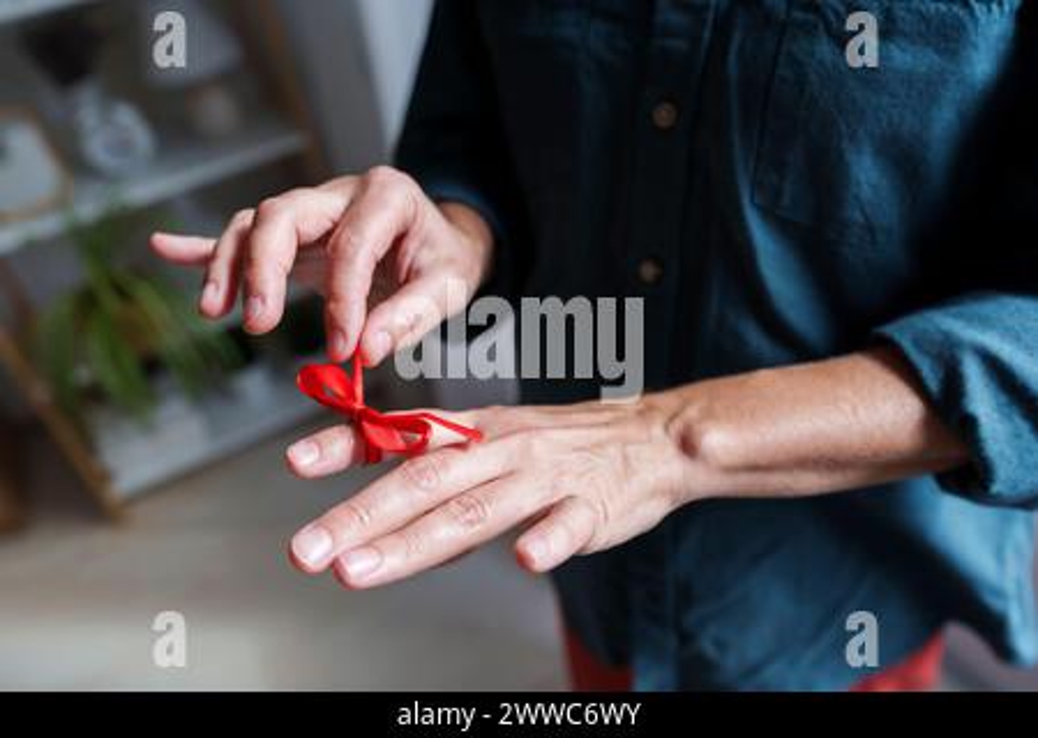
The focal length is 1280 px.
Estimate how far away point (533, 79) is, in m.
0.588
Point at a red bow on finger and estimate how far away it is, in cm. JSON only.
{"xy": [367, 418], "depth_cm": 49.0}
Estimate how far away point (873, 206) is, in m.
0.535
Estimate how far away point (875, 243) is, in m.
0.546
